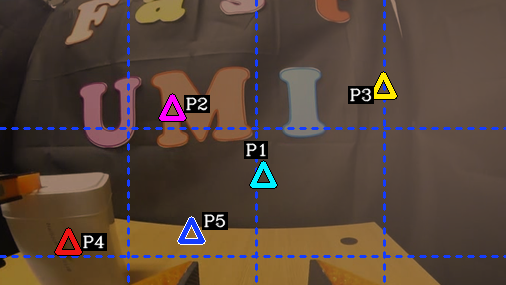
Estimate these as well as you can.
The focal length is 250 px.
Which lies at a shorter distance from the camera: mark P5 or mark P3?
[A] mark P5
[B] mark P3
A
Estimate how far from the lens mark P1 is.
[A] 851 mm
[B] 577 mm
A
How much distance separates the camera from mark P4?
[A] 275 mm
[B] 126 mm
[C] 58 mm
A
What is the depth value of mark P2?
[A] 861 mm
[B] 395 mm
A
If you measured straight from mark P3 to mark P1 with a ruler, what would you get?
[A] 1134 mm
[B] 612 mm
B
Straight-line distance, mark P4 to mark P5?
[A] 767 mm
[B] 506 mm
B
